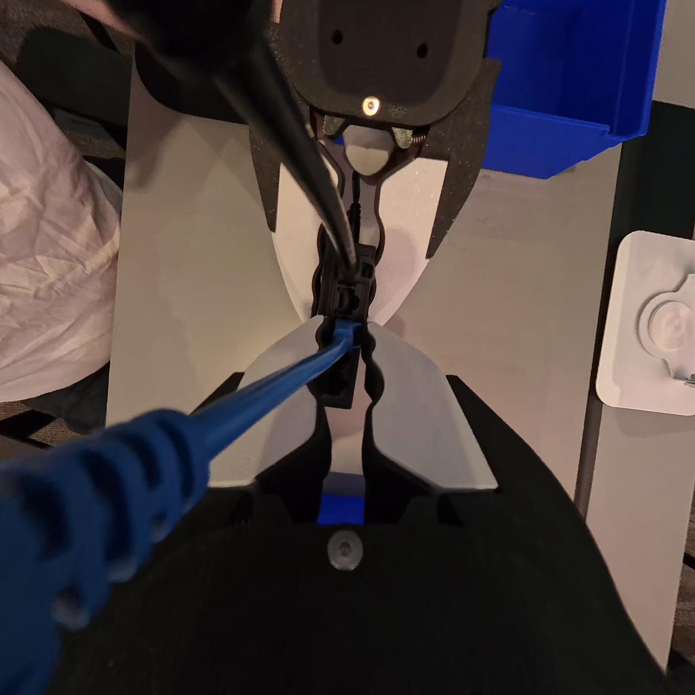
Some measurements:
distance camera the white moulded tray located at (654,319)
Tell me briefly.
The distance between the lens and the white moulded tray located at (654,319) is 37.0 centimeters.

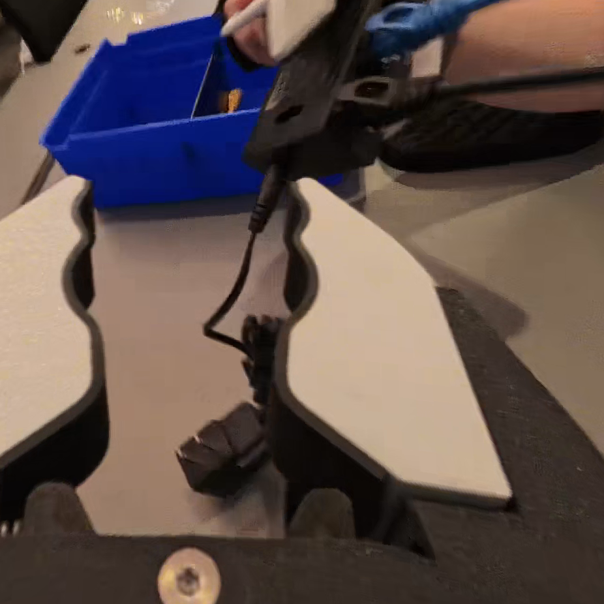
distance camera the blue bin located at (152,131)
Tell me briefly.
The distance between the lens and the blue bin located at (152,131) is 42.9 centimeters.

